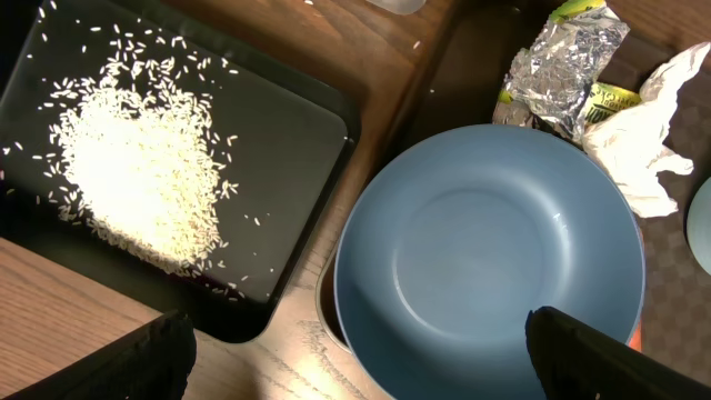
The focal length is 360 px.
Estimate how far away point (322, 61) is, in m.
0.272
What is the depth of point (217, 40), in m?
0.266
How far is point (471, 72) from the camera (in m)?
0.273
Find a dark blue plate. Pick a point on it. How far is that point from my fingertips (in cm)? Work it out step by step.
Where the fingertips would meet: at (355, 328), depth ≈ 9.5 cm
Dark blue plate: at (492, 232), depth ≈ 27.7 cm
Ahead = object depth - fingertip depth = 27.7 - 9.5 = 18.2 cm
Right of the fingertips ≈ 10.3 cm
Down from the fingertips ≈ -0.9 cm
Straight-line distance = sqrt(ahead^2 + right^2 + down^2) = sqrt(18.2^2 + 10.3^2 + (-0.9)^2) = 20.9 cm
